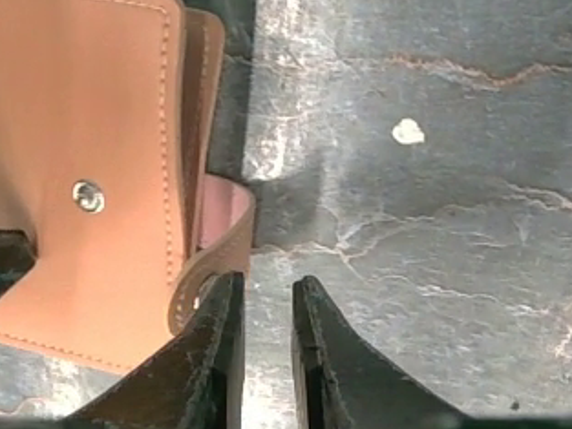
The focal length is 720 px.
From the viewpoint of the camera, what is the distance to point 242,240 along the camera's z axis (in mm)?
183

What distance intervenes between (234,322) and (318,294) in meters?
0.019

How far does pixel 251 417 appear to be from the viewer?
21.3cm

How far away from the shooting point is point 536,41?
0.495 feet

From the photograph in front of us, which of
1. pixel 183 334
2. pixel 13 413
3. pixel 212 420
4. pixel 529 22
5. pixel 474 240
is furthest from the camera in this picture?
pixel 13 413

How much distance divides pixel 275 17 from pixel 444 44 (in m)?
0.040

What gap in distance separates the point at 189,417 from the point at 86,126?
0.360 feet

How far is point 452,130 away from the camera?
0.164 m

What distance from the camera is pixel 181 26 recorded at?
0.154 metres

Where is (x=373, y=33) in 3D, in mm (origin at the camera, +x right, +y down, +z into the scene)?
(20, -41, 162)

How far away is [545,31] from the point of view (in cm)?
15.0

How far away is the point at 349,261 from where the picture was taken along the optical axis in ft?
0.604

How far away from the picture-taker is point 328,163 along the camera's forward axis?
0.579 feet

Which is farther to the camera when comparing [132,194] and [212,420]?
[132,194]

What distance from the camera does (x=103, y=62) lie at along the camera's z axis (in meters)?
0.163

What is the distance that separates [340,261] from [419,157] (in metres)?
0.035

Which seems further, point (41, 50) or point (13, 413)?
point (13, 413)

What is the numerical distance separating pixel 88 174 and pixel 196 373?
97 millimetres

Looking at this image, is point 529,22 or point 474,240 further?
point 474,240

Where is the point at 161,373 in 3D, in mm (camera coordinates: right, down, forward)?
(-16, 21, 94)

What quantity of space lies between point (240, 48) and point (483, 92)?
0.192 ft

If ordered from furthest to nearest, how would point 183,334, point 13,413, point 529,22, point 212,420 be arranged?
1. point 13,413
2. point 529,22
3. point 183,334
4. point 212,420

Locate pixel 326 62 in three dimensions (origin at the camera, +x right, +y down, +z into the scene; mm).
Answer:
(9, -36, 168)
